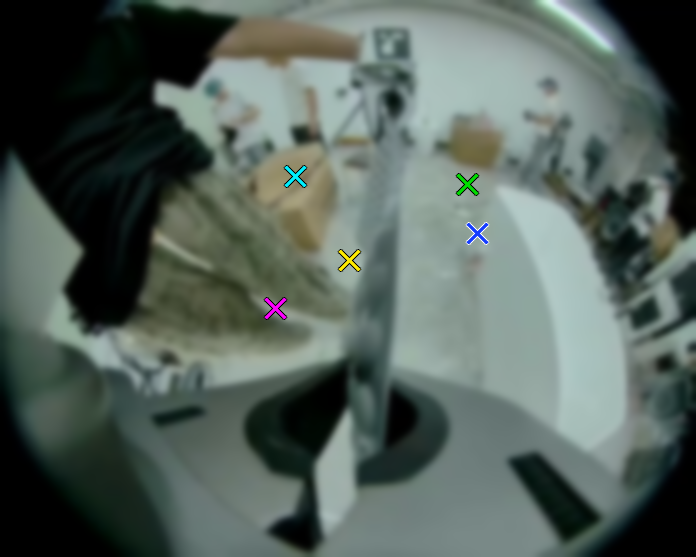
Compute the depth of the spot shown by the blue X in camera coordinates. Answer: 102.2 cm.
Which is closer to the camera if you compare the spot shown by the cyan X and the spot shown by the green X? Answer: The spot shown by the cyan X.
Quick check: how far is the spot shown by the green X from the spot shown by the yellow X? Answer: 194.8 cm.
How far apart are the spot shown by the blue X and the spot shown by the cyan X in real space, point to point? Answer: 148.3 cm.
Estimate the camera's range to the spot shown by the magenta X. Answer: 118.4 cm.
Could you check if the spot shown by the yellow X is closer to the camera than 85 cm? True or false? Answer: False.
